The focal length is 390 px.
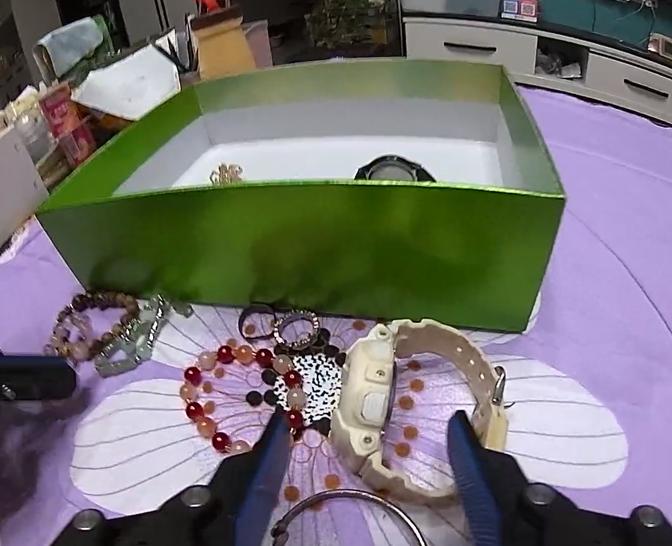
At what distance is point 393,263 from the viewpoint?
15.1cm

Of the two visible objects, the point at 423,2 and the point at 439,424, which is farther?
the point at 423,2

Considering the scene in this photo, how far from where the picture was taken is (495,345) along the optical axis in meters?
0.16

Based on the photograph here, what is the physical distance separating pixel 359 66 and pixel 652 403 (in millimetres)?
298

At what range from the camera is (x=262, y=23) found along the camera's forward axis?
1.601 ft

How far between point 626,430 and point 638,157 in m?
0.30

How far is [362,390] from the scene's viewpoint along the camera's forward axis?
4.36 inches

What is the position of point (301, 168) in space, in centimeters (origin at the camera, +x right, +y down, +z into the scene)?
(-2.8, -8.3, 29.7)

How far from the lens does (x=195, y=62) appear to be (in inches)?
16.96

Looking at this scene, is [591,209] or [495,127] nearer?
[591,209]

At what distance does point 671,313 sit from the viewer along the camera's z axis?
152mm

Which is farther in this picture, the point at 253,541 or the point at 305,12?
the point at 305,12

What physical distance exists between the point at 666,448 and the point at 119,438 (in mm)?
246

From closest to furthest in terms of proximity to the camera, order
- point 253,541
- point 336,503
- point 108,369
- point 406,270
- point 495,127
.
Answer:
1. point 253,541
2. point 336,503
3. point 406,270
4. point 108,369
5. point 495,127

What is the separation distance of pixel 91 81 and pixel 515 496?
614mm

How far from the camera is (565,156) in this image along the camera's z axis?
28.0 centimetres

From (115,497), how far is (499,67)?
1.169 feet

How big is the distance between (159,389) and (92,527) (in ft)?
0.38

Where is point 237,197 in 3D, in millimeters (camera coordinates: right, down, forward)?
(-38, -30, 144)

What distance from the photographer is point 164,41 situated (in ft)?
1.50

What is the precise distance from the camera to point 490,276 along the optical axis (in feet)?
0.47

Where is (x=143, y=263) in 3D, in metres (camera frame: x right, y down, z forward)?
(-0.103, -0.007, 0.190)

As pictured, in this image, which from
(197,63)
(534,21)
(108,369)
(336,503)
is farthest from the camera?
(534,21)
